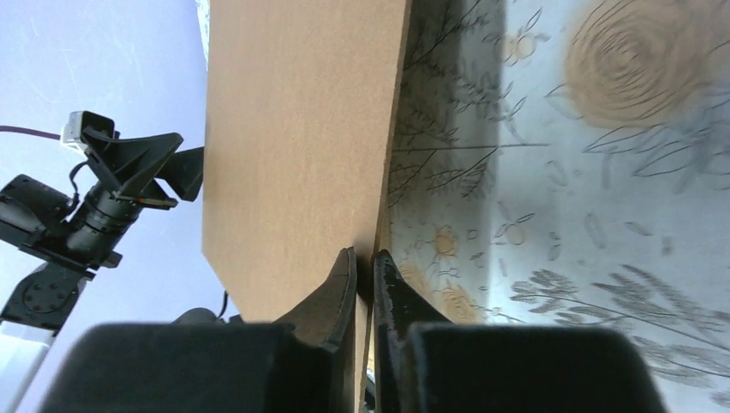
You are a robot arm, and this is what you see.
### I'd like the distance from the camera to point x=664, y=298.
About 4.6 inches.

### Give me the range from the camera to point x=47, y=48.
About 24.3 inches.

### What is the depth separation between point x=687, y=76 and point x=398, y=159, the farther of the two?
About 4.9 inches.

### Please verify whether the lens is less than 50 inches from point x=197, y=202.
Yes.

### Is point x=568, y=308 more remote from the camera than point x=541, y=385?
Yes.

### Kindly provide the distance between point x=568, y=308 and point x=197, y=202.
About 30.5 inches.

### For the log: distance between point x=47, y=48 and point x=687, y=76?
About 33.2 inches.

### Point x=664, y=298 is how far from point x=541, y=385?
About 4.6 inches.

